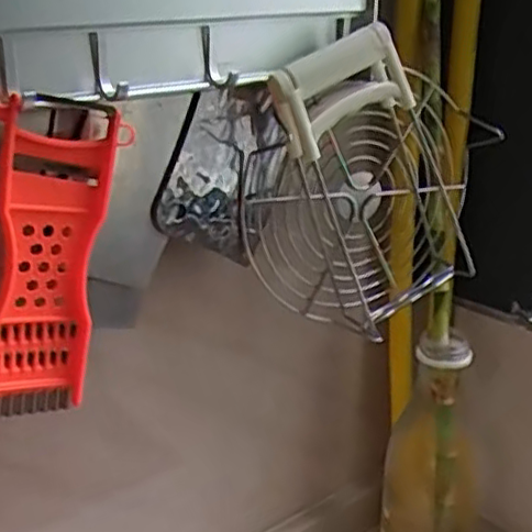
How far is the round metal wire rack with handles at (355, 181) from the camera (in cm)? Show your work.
Edges: (375, 21), (375, 341)
Physical size ≈ 21.9 cm
Size in the image = 341 − 21 = 320 px
Focal length ≈ 710 px
Depth = focal length × physical size ÷ size in the image = 710 × 21.9 ÷ 320 = 48.6 cm
